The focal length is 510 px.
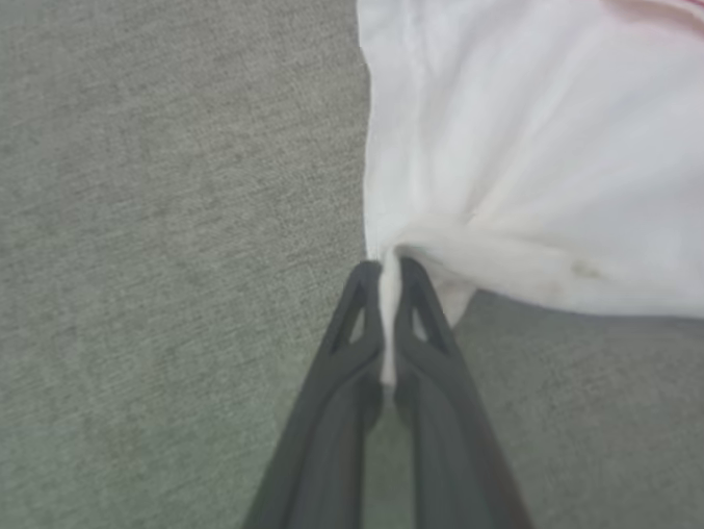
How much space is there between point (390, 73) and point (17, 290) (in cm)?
11.0

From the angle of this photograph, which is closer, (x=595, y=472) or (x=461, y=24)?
(x=595, y=472)

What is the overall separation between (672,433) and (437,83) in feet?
0.334

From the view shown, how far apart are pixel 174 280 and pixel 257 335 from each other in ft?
0.084

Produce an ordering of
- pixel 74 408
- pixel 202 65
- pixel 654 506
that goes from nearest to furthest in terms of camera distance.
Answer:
pixel 654 506
pixel 74 408
pixel 202 65

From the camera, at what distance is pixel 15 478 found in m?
0.123

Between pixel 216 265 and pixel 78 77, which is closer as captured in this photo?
pixel 216 265

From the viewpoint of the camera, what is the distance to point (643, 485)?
10.6cm

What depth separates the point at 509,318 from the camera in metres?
0.117

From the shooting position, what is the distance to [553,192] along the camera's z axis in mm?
118

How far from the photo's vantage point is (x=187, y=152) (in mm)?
139

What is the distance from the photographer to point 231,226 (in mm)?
131

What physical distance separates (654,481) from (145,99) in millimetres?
161

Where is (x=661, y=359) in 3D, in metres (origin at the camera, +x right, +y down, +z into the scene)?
(0.072, 0.022, 0.111)

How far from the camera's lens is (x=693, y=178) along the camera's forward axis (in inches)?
4.50

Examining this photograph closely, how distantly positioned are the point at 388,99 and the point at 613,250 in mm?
68

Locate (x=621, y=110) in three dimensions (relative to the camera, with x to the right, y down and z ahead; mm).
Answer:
(69, -39, 121)

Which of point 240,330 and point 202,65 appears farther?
point 202,65

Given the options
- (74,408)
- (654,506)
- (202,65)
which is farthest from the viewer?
(202,65)

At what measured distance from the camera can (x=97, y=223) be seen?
0.136 m

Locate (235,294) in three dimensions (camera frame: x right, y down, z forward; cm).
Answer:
(-2.8, 0.7, 12.6)

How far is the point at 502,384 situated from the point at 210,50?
0.400 ft

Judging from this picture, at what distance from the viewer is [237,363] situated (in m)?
0.122
